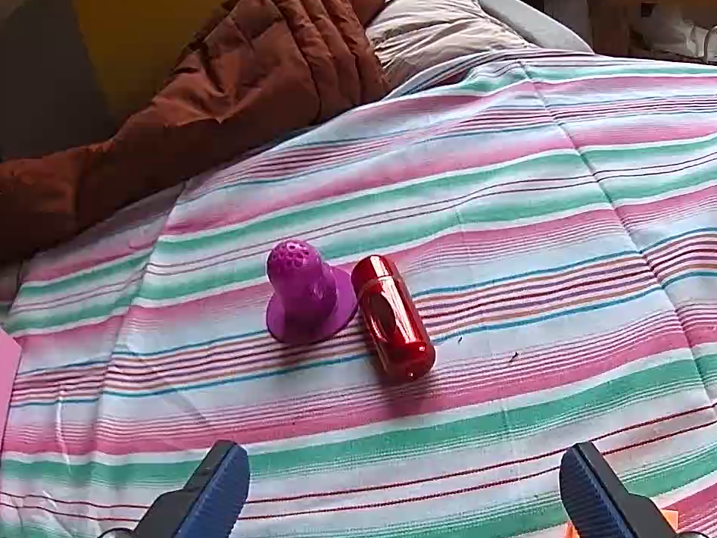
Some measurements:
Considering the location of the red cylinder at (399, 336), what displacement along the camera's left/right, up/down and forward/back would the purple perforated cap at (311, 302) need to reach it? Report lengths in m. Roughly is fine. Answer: 0.05 metres right; 0.02 metres down; 0.03 metres back
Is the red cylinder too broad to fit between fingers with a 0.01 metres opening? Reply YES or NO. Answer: YES
